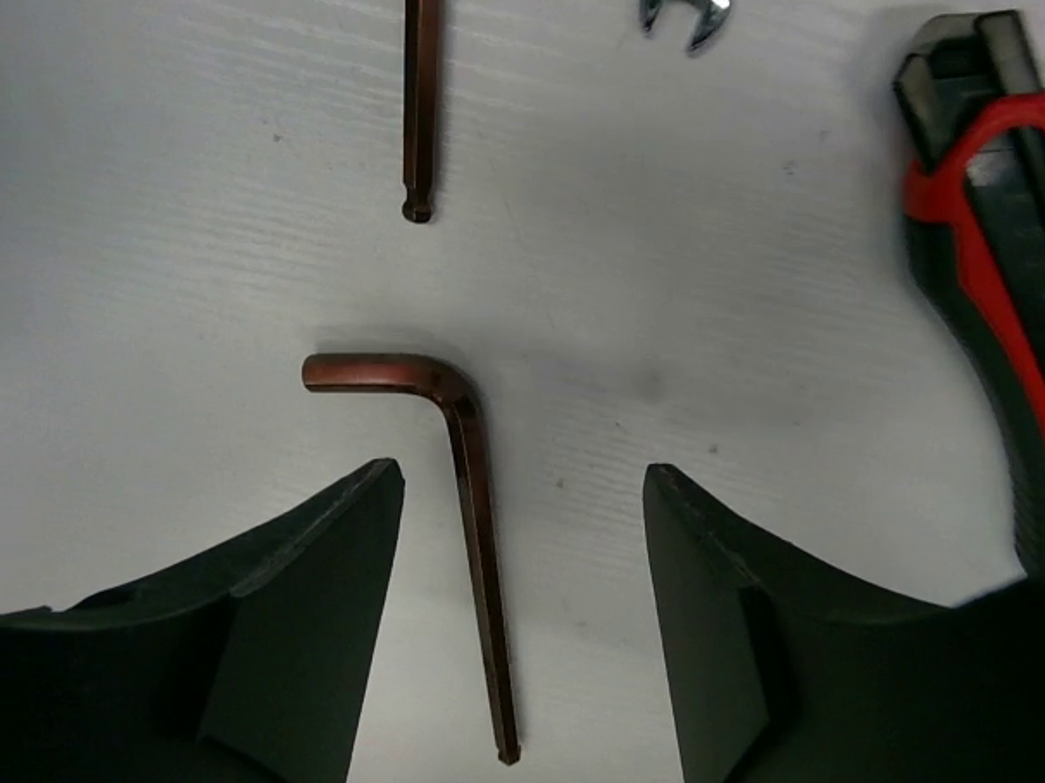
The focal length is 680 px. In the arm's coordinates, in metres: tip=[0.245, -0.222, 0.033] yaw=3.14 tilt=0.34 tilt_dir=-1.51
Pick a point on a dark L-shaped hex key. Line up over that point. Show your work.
Dark L-shaped hex key: at (469, 494)
Spot straight below the gripper: (524, 431)
Offset right in the image: about -0.014 m
Offset up in the image: about -0.016 m
Image right, in the arm's axes = (cos(yaw), sin(yaw)) = (cos(3.14), sin(3.14)) = (-1.000, 0.002)
Image up, in the arm's axes = (-sin(yaw), cos(yaw)) = (-0.002, -1.000)
Move = offset right * image right + offset up * image up = -0.014 * (-1.000, 0.002) + (-0.016) * (-0.002, -1.000) = (0.014, 0.016) m
Goal = tip + move = (0.245, -0.222) + (0.014, 0.016) = (0.259, -0.206) m
Distance to move = sqrt(0.014^2 + 0.016^2) = 0.021 m
Lined up to begin with (within 0.02 m)? 0.021 >= 0.02, so no
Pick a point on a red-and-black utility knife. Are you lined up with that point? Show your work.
Red-and-black utility knife: at (1019, 285)
Spot straight below the gripper: (524, 431)
Offset right in the image: about 0.093 m
Offset up in the image: about 0.046 m
Image right, in the arm's axes = (cos(yaw), sin(yaw)) = (cos(3.14), sin(3.14)) = (-1.000, 0.002)
Image up, in the arm's axes = (-sin(yaw), cos(yaw)) = (-0.002, -1.000)
Move = offset right * image right + offset up * image up = 0.093 * (-1.000, 0.002) + 0.046 * (-0.002, -1.000) = (-0.093, -0.046) m
Goal = tip + move = (0.245, -0.222) + (-0.093, -0.046) = (0.152, -0.268) m
Distance to move = sqrt((-0.093)^2 + (-0.046)^2) = 0.104 m
Lined up (within 0.02 m)? 0.104 >= 0.02, so no
